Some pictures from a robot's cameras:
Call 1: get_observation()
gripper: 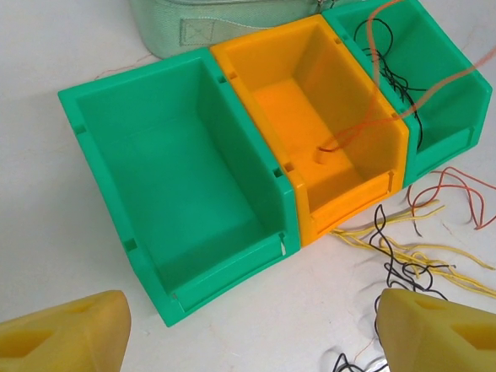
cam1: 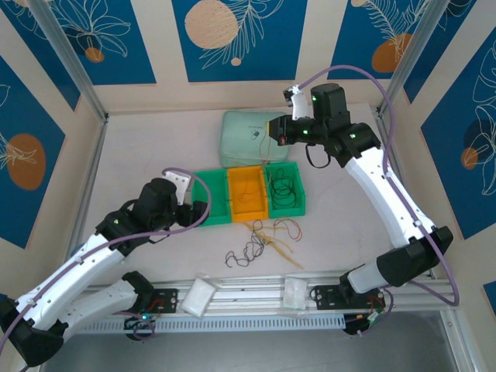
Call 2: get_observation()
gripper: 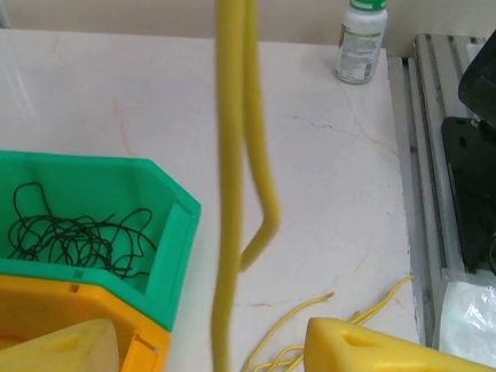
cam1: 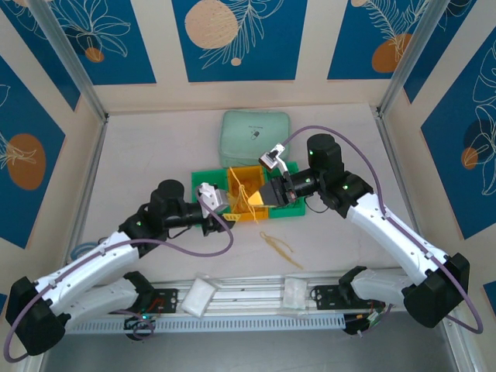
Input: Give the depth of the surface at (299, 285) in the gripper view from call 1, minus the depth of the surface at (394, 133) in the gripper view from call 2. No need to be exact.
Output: -216 millimetres.
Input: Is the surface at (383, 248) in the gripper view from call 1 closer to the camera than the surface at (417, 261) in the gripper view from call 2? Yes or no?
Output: Yes.
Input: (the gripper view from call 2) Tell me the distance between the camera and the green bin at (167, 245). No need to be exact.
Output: 344 millimetres.
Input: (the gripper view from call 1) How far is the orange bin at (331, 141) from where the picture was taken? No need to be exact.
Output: 351 millimetres.
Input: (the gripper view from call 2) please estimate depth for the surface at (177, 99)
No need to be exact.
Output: 559 millimetres.
